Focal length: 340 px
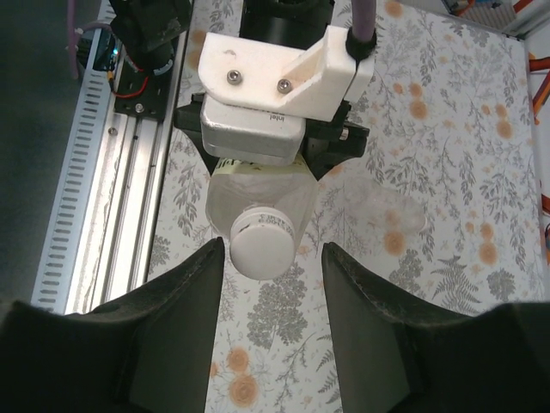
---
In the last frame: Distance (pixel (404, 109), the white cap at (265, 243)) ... 575 millimetres
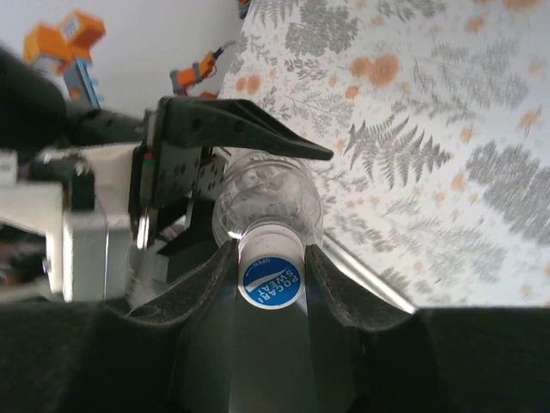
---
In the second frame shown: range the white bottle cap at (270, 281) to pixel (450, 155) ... 373 millimetres
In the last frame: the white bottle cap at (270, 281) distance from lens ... 137 millimetres
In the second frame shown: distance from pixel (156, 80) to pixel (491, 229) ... 681 millimetres
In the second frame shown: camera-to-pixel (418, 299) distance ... 445 millimetres
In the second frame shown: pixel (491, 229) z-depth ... 389 millimetres
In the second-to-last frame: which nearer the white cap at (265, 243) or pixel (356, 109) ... The white cap at (265, 243)
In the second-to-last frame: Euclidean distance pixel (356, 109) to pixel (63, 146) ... 466 millimetres
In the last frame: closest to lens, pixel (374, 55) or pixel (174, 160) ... Pixel (174, 160)
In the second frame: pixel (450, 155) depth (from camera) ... 422 millimetres
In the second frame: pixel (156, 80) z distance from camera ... 728 millimetres
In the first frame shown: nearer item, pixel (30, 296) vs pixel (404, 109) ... Pixel (30, 296)
